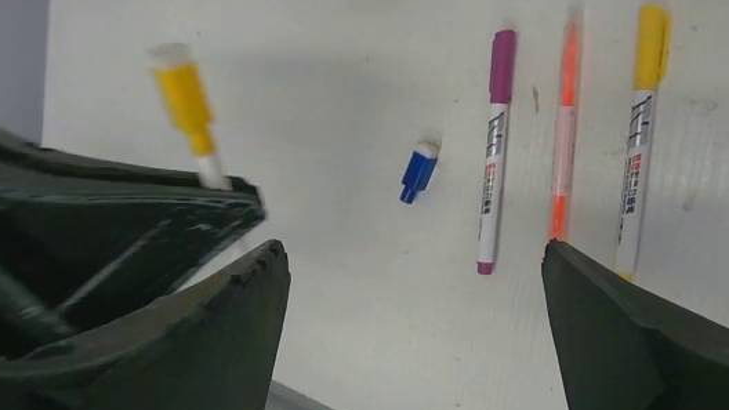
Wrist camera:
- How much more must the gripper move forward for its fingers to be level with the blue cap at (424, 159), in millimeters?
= 145
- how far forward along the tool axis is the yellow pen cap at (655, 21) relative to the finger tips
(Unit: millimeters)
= 150
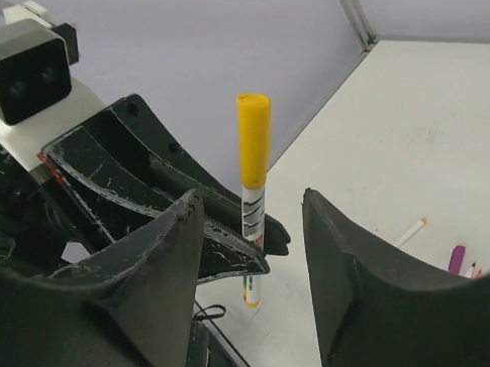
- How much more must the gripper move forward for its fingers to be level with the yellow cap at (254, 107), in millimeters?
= 17
